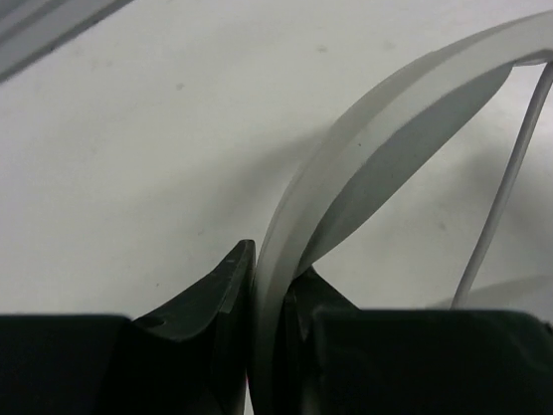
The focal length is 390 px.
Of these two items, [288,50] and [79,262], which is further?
[79,262]

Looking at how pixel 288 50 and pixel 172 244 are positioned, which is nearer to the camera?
pixel 288 50

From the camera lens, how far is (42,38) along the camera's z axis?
0.32m

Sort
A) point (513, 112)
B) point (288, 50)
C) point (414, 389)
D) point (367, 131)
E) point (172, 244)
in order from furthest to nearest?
point (172, 244), point (288, 50), point (513, 112), point (367, 131), point (414, 389)

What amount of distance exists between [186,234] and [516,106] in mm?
238

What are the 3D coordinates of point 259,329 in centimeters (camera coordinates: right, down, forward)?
(-0.4, 3.0, 9.5)

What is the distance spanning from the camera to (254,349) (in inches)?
3.81

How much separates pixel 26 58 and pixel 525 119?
1.252ft

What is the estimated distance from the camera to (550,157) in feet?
0.76

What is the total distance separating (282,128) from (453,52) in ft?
0.63

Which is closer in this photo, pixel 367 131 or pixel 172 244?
pixel 367 131

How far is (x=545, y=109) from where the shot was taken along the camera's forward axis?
0.23 meters

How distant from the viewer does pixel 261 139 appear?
10.75 inches

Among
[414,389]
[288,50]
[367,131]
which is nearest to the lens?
[414,389]

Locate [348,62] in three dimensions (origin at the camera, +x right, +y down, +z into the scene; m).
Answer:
(0.047, -0.096, 0.254)

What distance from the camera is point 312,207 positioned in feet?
0.28

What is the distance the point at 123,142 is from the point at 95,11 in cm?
11.0

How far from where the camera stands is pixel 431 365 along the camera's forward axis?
0.03 m

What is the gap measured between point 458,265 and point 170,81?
0.780 feet

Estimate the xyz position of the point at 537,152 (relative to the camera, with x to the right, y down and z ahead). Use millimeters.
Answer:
(161, -34, 234)

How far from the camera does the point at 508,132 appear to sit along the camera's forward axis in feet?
0.78

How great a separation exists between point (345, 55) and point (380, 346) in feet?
0.82

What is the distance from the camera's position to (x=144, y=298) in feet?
1.01
